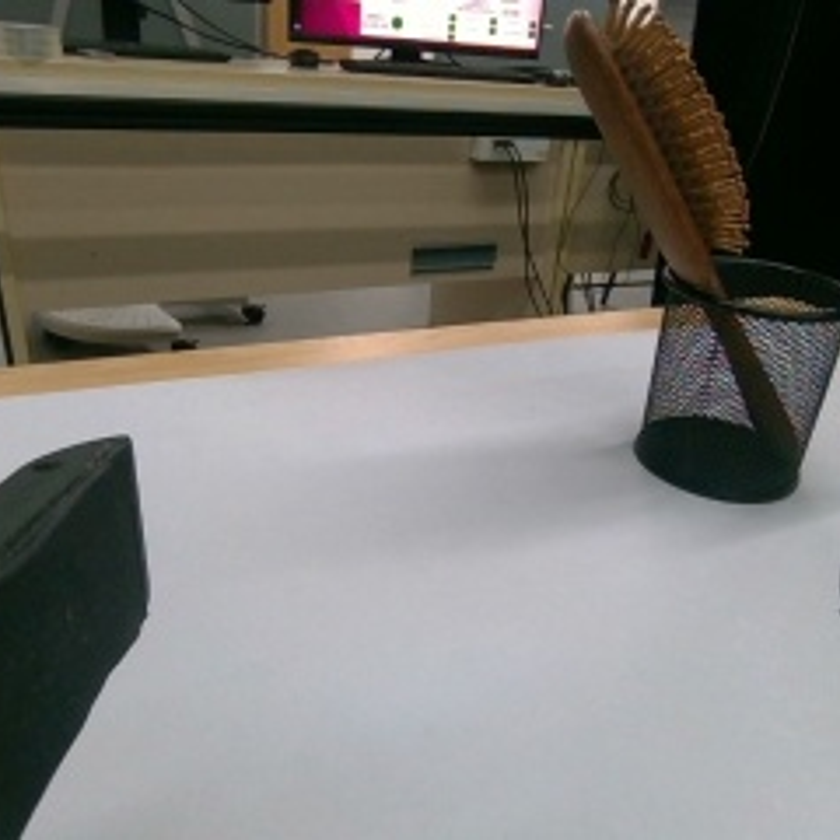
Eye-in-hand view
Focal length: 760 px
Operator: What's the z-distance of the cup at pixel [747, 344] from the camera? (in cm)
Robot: Roughly 33.2 centimeters.
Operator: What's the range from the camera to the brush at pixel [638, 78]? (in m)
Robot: The depth is 0.301 meters.
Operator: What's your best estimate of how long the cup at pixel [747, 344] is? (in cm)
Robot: 12.3 centimeters end to end.
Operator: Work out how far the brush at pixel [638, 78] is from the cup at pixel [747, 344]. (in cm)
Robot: 12.2 centimeters or so.
